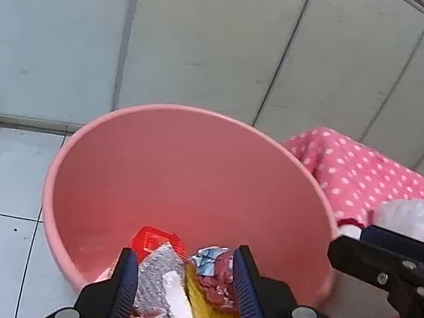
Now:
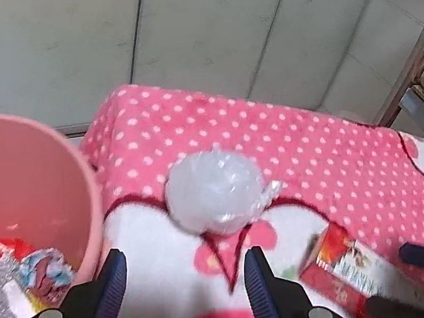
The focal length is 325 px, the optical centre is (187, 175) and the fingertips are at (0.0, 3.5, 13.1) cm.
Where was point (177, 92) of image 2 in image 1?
[362, 146]
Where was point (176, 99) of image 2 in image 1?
[363, 152]
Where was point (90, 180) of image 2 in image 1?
[324, 199]
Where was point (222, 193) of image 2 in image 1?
[423, 231]
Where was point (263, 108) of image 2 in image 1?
[415, 176]
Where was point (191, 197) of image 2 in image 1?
[405, 230]
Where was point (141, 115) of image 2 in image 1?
[344, 158]
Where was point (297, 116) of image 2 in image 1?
out of view
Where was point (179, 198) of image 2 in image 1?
[396, 229]
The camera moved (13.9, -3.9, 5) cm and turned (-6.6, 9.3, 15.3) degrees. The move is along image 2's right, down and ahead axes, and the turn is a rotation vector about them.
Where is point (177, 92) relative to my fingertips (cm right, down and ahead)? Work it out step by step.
Match in image 1: (362, 146)
Lens distortion: too large to triangulate
Depth: about 31.0 cm
Right of the camera: about -1.0 cm
Down from the camera: about -8.2 cm
Offset = (right, down, depth) - fingertips = (-1.0, -8.2, 31.0) - (0.0, 3.5, 13.1) = (-1.0, -11.7, 17.9) cm
Between the fingers? no
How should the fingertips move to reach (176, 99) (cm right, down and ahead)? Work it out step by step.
Match in image 1: (363, 152)
Lens distortion: too large to triangulate
Depth: about 30.3 cm
Right of the camera = (x - centre x) * depth / focal length = (176 - 187) * 30.3 / 325 = -1.0 cm
Down from the camera = (y - centre y) * depth / focal length = (99 - 175) * 30.3 / 325 = -7.1 cm
Offset = (right, down, depth) - fingertips = (-1.0, -7.1, 30.3) - (0.0, 3.5, 13.1) = (-1.0, -10.6, 17.2) cm
Between the fingers? no
